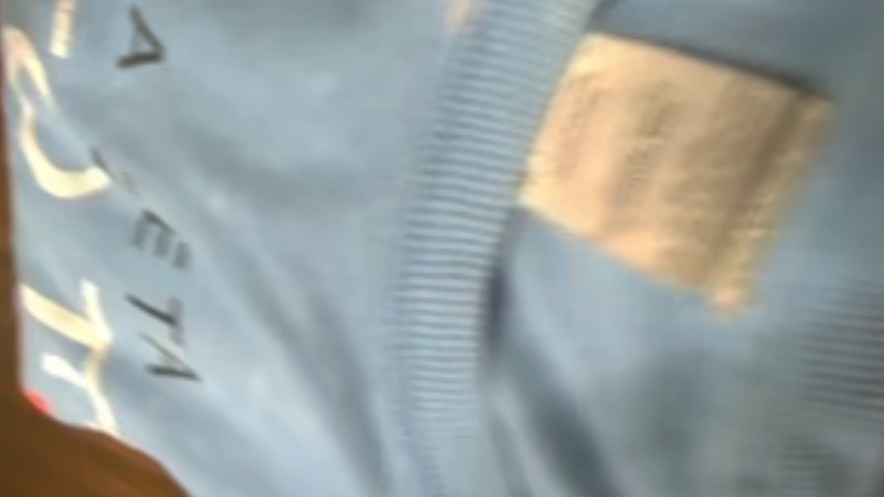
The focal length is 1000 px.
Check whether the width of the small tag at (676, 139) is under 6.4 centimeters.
Yes
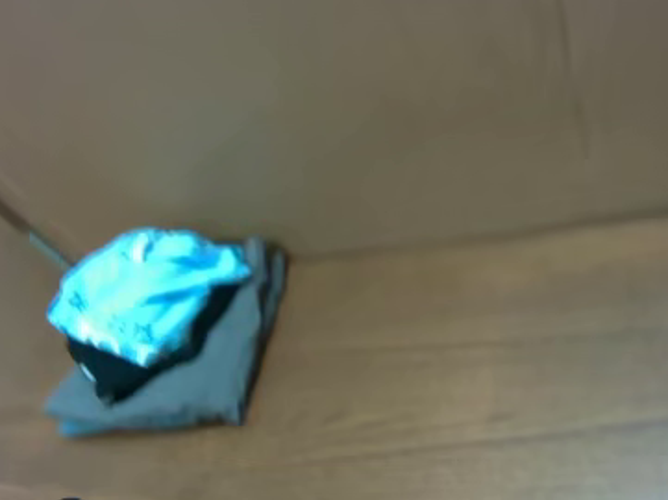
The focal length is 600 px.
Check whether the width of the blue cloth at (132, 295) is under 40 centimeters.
Yes
